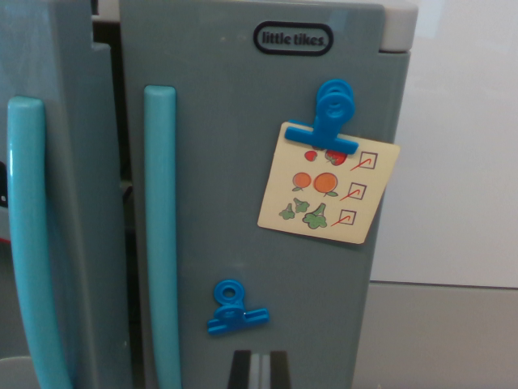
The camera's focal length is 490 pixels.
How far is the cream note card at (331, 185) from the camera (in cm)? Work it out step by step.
Actual size ≈ 7.4 cm
Endpoints: (270, 173), (380, 196)
Apparent size = √((380 − 270)² + (196 − 173)²) = 112 px
Depth = focal length × actual size / apparent size = 490 × 7.4 / 112 = 32.4 cm
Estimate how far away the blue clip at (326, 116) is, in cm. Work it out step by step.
Actual size ≈ 4.2 cm
Endpoints: (319, 146), (336, 79)
Apparent size = √((336 − 319)² + (146 − 79)²) = 69 px
Depth = focal length × actual size / apparent size = 490 × 4.2 / 69 = 29.8 cm
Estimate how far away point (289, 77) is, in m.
0.304
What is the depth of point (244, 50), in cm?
29.9
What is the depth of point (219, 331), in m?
0.381
